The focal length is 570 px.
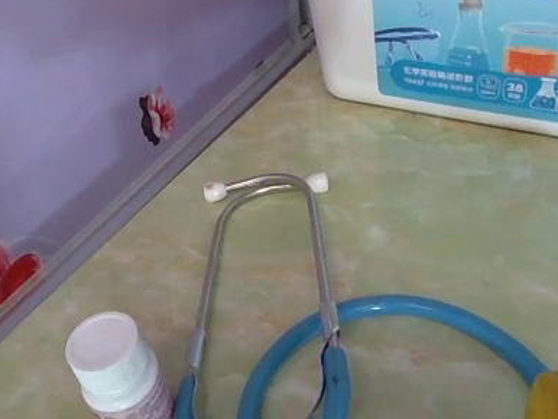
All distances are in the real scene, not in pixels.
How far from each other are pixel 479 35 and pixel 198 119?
0.810 ft

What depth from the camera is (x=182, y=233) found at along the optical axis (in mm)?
307

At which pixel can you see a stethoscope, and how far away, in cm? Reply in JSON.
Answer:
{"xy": [331, 325], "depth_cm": 22.2}

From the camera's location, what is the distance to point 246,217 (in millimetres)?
310

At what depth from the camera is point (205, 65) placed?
1.554ft

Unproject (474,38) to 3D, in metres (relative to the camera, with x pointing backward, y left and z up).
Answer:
(-0.306, -0.104, 0.091)

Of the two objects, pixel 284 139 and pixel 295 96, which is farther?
pixel 295 96

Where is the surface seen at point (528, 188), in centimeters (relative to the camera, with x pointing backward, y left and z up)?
(-29.9, -12.7, 1.1)

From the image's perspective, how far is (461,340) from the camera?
0.23 meters

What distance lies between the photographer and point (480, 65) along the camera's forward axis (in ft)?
1.03

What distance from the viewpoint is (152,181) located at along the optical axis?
1.248 ft

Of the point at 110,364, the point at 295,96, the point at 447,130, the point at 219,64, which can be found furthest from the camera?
the point at 219,64

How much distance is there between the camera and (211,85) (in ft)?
1.59

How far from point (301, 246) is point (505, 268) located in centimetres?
9.3

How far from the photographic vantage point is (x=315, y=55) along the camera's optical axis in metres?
0.45

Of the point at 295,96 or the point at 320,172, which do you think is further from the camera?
the point at 295,96

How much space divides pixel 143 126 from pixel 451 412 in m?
0.30

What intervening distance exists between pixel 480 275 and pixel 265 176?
123 millimetres
